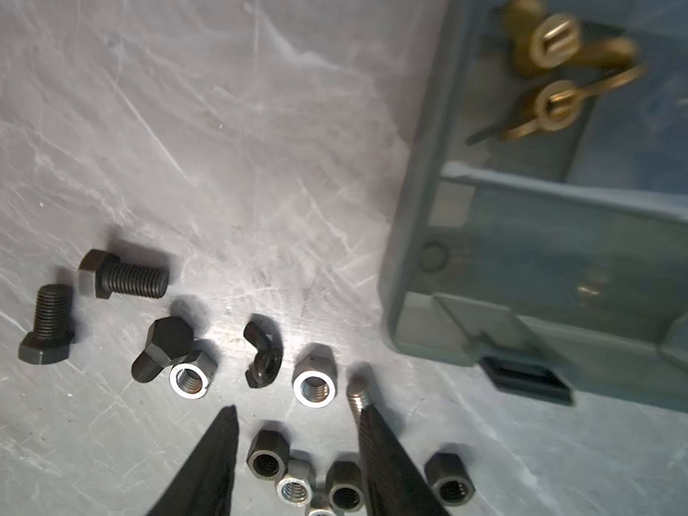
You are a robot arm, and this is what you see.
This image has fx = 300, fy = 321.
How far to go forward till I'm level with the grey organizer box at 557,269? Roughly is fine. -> 7 cm
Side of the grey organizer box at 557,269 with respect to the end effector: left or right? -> right
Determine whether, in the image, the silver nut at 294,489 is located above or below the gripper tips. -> below
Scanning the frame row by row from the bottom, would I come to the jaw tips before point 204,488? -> no
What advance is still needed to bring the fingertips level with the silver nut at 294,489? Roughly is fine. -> 5 cm
